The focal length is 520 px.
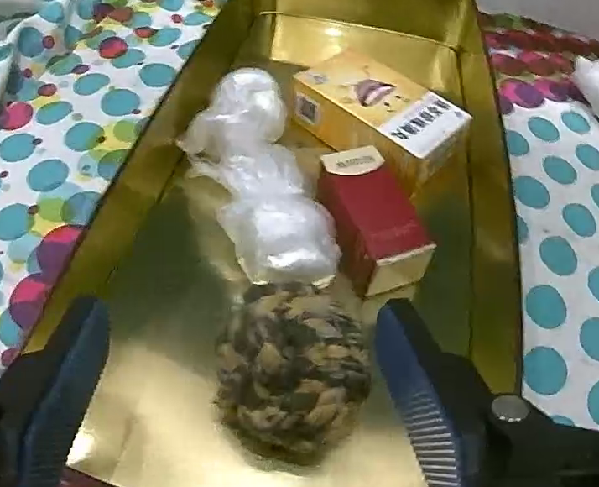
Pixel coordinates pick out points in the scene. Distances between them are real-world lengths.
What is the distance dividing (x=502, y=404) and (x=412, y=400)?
2.0 cm

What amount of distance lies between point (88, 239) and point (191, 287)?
5.8 cm

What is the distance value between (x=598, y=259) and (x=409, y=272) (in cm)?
12.4

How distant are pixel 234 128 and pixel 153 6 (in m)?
0.19

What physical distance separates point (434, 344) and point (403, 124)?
0.16 m

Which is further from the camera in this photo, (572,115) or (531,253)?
(572,115)

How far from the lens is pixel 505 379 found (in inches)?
6.25

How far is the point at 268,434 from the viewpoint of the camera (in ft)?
0.52

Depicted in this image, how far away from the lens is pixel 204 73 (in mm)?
260

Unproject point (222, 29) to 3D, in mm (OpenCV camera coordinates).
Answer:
(-42, -121, 272)

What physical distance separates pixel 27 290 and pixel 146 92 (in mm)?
148

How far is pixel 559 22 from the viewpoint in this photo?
404 millimetres

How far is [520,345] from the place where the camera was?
15.6 centimetres

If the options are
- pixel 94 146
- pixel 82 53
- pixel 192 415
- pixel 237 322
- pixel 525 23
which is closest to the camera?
pixel 237 322

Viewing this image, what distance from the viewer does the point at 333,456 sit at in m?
0.18

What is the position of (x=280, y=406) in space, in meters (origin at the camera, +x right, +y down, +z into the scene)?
(-0.005, 0.049, 0.150)

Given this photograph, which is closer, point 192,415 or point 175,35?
point 192,415

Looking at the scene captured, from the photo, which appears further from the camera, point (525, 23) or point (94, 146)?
point (525, 23)

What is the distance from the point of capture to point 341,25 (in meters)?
0.35

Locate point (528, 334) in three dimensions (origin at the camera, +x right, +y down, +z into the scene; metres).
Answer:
(0.106, 0.045, 0.222)

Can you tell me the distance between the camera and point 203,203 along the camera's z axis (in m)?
0.24

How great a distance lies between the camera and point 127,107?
0.945ft

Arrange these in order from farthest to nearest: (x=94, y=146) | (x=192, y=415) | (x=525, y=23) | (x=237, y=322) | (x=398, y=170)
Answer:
(x=525, y=23)
(x=94, y=146)
(x=398, y=170)
(x=192, y=415)
(x=237, y=322)
